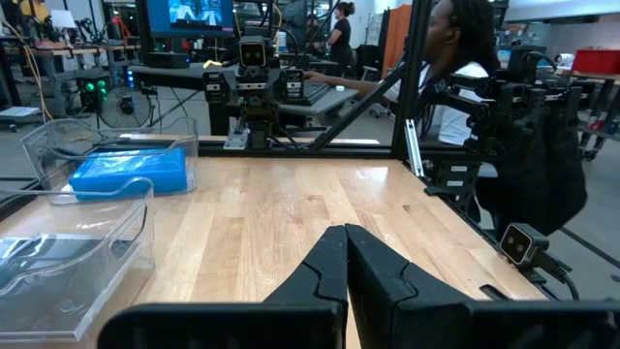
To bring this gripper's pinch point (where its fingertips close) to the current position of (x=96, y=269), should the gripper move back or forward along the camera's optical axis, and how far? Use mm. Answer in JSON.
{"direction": "forward", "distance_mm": 196}

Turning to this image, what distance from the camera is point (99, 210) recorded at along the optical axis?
0.495m

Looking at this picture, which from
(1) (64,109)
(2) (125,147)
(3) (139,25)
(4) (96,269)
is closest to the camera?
(4) (96,269)

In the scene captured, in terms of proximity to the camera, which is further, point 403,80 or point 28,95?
point 28,95

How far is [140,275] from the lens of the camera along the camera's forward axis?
0.368 meters

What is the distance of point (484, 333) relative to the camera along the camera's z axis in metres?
0.035

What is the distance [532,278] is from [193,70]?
118.1 centimetres

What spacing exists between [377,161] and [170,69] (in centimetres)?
87.0

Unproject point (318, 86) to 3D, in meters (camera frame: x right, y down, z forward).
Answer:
(0.022, -0.355, 1.226)

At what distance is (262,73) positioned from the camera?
1.849ft

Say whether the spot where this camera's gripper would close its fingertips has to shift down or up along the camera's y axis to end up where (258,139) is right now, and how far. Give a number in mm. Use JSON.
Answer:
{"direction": "up", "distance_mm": 112}

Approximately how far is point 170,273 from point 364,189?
1.245 feet

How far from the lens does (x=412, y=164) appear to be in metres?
0.722

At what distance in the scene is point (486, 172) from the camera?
85.3 cm

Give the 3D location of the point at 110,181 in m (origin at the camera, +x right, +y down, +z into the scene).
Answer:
(-0.332, 0.007, 0.512)

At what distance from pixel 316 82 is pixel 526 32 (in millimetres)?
4611

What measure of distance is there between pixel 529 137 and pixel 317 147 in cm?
51.2

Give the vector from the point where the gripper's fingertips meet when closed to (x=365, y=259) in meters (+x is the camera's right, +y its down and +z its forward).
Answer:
(0.003, 0.001, -0.032)

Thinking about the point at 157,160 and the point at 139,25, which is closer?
the point at 157,160

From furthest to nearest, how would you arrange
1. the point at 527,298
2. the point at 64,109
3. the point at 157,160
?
the point at 64,109 → the point at 157,160 → the point at 527,298

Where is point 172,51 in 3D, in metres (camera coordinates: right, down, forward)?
(-0.548, -0.494, 1.223)

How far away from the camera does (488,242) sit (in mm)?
466

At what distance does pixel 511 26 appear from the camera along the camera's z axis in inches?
175.19

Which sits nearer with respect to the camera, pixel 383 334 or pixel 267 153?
pixel 383 334

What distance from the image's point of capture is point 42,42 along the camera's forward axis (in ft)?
12.328

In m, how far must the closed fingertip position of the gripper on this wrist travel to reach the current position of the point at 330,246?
0.025
